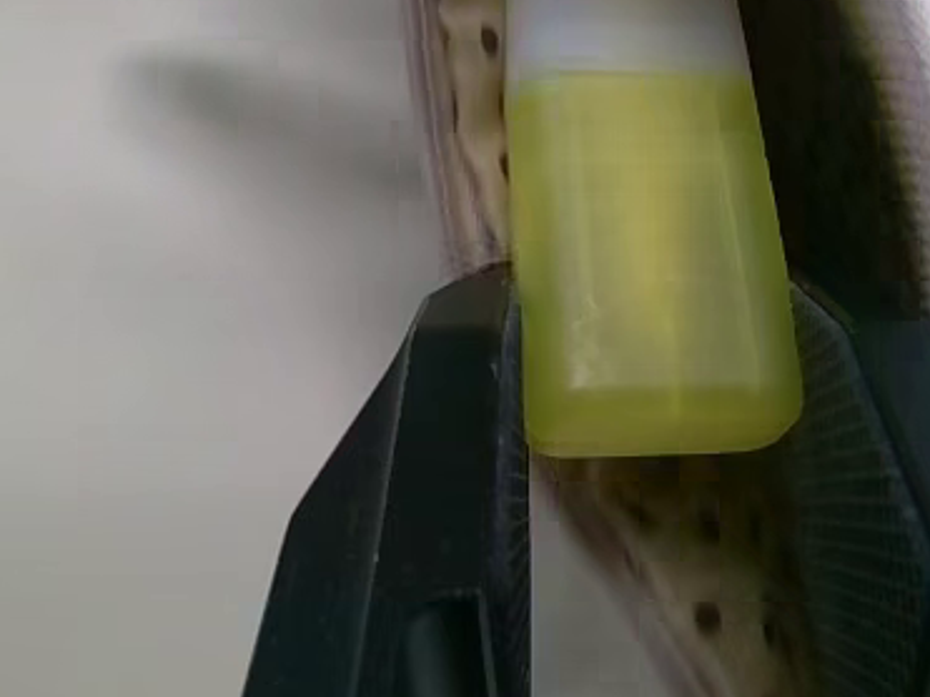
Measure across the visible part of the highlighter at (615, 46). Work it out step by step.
Physical size ≈ 2.4 cm
Opposite edges: (506, 56), (743, 36)
Apparent size = √((743 - 506)² + (56 - 36)²) = 238 px
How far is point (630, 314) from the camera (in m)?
0.085
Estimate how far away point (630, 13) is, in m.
0.098
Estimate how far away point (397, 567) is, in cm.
6.1
